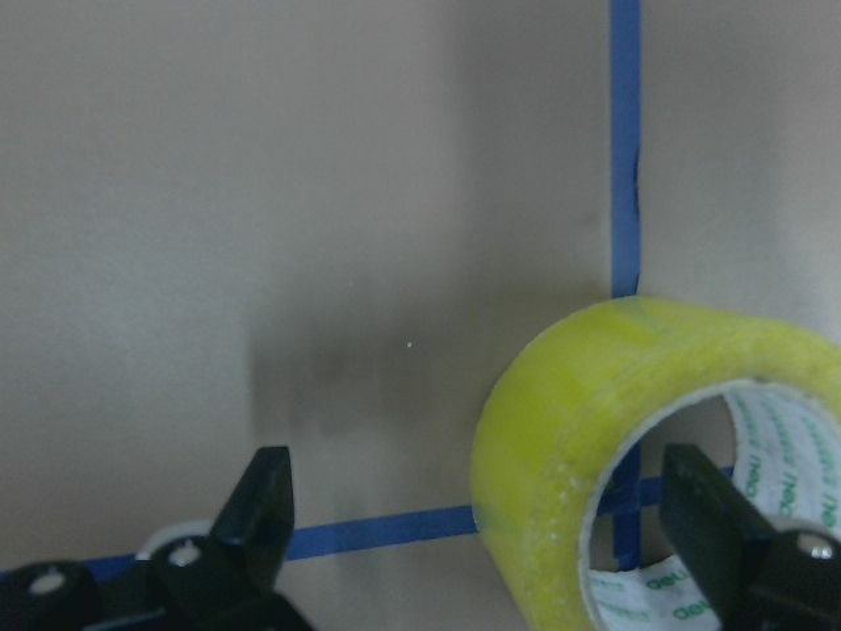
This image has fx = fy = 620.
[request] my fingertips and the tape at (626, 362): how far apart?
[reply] 4.6 cm.
